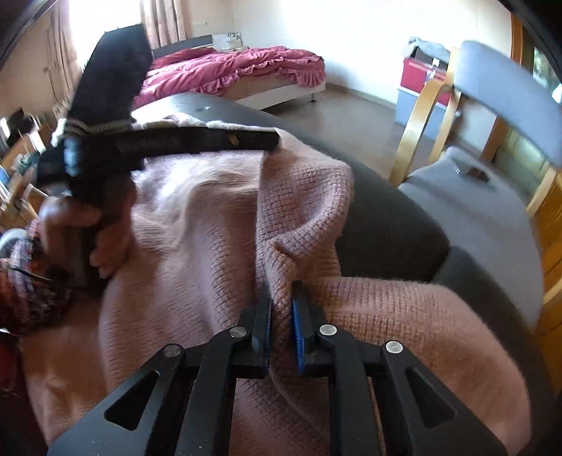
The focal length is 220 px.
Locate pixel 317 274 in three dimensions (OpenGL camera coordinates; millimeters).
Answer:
(24, -25, -127)

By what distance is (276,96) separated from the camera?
141.2 cm

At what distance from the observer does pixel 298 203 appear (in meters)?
0.135

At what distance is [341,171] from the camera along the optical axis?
0.437 feet

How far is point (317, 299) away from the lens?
11.8 centimetres

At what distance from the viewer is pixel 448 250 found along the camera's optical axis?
0.576 ft

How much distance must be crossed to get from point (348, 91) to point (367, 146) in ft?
4.399

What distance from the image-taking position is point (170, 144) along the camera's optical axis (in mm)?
95

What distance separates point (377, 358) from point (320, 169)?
0.114 metres

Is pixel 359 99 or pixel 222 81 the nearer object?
pixel 222 81

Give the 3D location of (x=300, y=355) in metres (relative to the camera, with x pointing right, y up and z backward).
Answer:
(0.009, -0.046, -0.071)

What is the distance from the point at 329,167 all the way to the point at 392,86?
2.449 metres

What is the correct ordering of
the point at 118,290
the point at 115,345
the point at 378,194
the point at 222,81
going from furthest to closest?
the point at 222,81, the point at 378,194, the point at 118,290, the point at 115,345

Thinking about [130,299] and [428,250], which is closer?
[130,299]

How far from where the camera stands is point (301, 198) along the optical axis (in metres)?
0.135

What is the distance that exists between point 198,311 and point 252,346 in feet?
0.245

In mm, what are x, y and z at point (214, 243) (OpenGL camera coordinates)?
(-43, -7, -144)

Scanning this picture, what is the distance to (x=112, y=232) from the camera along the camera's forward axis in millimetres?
132

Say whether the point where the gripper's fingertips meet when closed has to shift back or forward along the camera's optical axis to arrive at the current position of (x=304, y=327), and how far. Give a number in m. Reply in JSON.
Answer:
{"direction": "back", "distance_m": 0.048}

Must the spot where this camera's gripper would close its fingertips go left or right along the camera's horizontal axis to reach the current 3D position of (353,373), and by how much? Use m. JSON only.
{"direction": "right", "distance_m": 0.023}

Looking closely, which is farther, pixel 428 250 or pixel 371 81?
pixel 371 81

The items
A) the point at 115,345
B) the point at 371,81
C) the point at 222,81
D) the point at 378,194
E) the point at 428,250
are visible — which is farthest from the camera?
the point at 371,81

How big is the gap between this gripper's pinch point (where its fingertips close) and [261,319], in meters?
0.042

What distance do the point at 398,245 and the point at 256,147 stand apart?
6.02 inches

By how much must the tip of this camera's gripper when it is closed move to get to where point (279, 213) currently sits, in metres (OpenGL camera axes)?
(0.000, 0.049, -0.005)

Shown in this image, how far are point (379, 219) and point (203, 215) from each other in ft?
0.536

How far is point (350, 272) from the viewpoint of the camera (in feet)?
0.555
